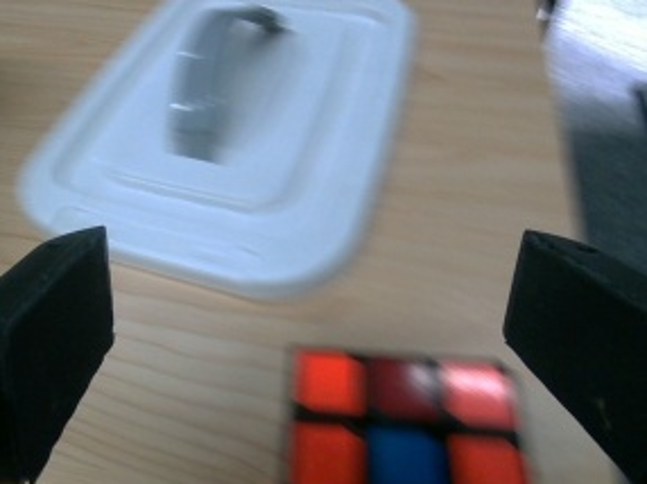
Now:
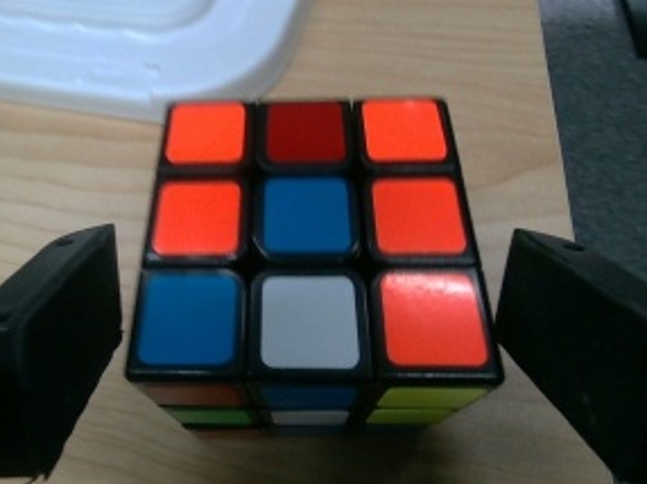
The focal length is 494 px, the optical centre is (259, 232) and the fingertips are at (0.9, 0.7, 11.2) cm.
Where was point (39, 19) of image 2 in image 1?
[149, 192]
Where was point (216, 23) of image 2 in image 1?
[297, 210]
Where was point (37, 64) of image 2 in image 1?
[150, 237]
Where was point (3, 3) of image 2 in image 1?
[121, 176]
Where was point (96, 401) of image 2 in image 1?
out of view
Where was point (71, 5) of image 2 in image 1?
[176, 183]
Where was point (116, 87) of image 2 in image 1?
[217, 266]
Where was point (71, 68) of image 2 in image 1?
[179, 244]
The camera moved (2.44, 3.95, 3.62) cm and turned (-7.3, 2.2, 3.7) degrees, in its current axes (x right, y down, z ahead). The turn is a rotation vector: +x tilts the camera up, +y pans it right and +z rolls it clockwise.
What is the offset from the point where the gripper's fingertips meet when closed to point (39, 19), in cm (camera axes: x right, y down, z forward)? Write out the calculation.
Match in image 1: (149, 192)
Lens distortion: small
Without the rotation = (149, 192) rotated by (7.3, -2.2, -3.7) degrees = (122, 135)
Parallax in y = 135 - 19 = 116 px
Pixels from centre = 135 - 232 = -97 px
Depth = (focal length * move down - pixels from centre * move ahead) / parallax = (494 * 3.95 - (-97) * 3.62) / 116 = (1951.3 - (-351.14)) / 116 = 2302.44 / 116 = 19.8 cm
Right of the camera = (x - centre x) * depth / focal length = (39 - 259) * 19.8 / 494 = -8.8 cm
Down from the camera = (y - centre y) * depth / focal length = (19 - 232) * 19.8 / 494 = -8.5 cm
From the fingertips = (right, down, depth) - fingertips = (-8.8, -8.5, 19.8) - (0.9, 0.7, 11.2) = (-9.7, -9.2, 8.6) cm
Is that point where the fingertips would close? no
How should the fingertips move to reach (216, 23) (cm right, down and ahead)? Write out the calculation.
Match in image 1: (297, 210)
Lens distortion: small
Without the rotation = (297, 210) rotated by (7.3, -2.2, -3.7) degrees = (275, 145)
Parallax in y = 145 - 23 = 122 px
Pixels from centre = 145 - 232 = -87 px
Depth = (focal length * move down - pixels from centre * move ahead) / parallax = (494 * 3.95 - (-87) * 3.62) / 122 = (1951.3 - (-314.94)) / 122 = 2266.24 / 122 = 18.6 cm
Right of the camera = (x - centre x) * depth / focal length = (216 - 259) * 18.6 / 494 = -1.6 cm
Down from the camera = (y - centre y) * depth / focal length = (23 - 232) * 18.6 / 494 = -7.9 cm
From the fingertips = (right, down, depth) - fingertips = (-1.6, -7.9, 18.6) - (0.9, 0.7, 11.2) = (-2.5, -8.6, 7.4) cm
Is that point where the fingertips would close? no
